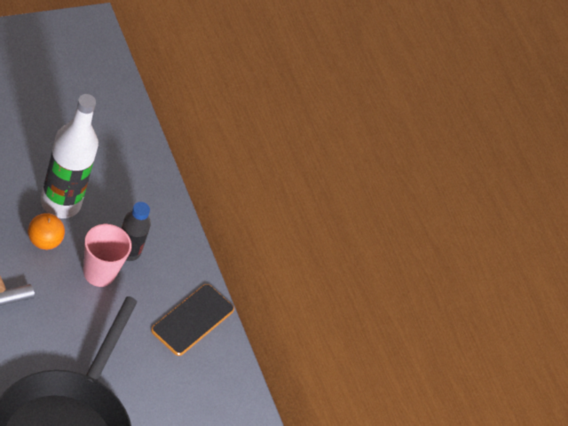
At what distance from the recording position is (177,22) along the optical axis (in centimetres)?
504.9

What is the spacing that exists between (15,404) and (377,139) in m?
1.948

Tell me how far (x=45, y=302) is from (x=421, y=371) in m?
1.446

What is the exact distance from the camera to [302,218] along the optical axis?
188.19 inches

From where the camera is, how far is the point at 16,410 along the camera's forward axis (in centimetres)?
324.8

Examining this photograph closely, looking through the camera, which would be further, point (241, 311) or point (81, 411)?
point (241, 311)

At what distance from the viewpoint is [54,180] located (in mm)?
3421

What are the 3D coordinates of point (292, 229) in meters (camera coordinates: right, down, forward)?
(0.021, 0.041, 4.754)

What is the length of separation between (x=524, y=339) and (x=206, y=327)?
1.498 m

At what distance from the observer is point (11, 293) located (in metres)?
3.351

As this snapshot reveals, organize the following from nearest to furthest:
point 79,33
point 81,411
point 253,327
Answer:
point 81,411
point 79,33
point 253,327

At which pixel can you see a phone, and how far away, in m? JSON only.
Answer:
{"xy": [193, 319], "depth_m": 3.433}

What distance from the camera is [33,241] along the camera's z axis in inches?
134.72

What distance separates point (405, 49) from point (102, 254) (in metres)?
1.931

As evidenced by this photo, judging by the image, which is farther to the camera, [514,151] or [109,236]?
[514,151]

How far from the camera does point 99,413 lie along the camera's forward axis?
3.281m

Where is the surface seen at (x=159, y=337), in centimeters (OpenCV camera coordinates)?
(-22.1, 22.1, 339.6)

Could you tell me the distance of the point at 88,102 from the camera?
3.282 metres
